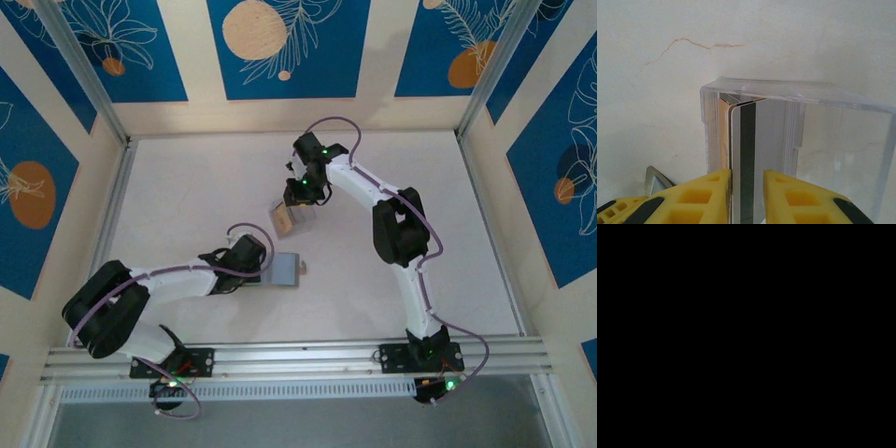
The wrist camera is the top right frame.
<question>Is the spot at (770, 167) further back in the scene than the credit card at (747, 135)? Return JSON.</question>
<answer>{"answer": true}</answer>
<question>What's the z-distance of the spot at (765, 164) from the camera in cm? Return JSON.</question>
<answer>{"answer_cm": 11}</answer>
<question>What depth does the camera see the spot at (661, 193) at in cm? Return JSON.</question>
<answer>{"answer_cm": 7}</answer>
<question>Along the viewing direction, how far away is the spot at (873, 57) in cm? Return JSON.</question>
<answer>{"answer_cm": 11}</answer>
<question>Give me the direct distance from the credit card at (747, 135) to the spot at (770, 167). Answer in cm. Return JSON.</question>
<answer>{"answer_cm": 4}</answer>
